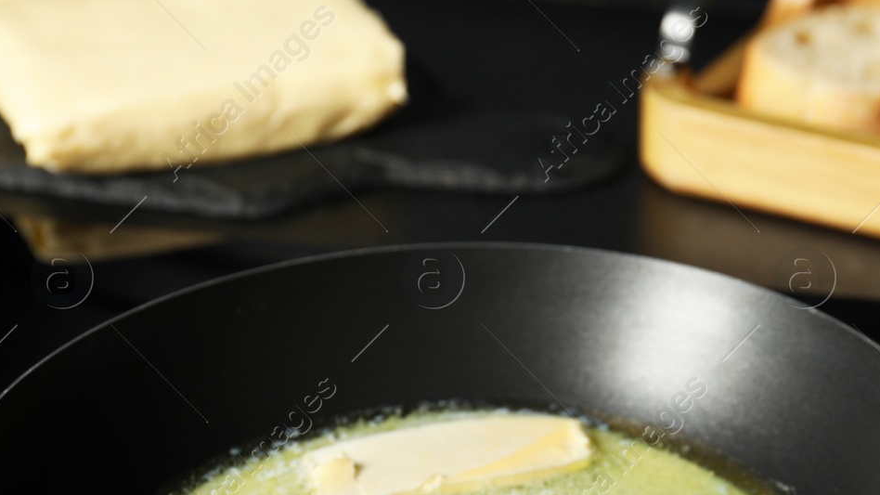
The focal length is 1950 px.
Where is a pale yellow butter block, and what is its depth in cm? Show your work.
Position in the image: (441, 459)
Edges: (311, 480), (587, 438)
Span in pixels = √((587 − 311)² + (480 − 438)²) = 279 px
Actual span ≈ 7.3 cm
Distance from the camera = focal length × actual span / span in pixels = 1950 × 7.3 / 279 = 51.0 cm
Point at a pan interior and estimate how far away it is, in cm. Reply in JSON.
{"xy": [443, 355], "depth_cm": 55.3}
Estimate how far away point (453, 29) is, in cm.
77.2
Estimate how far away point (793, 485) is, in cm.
52.2
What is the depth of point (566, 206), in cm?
65.2
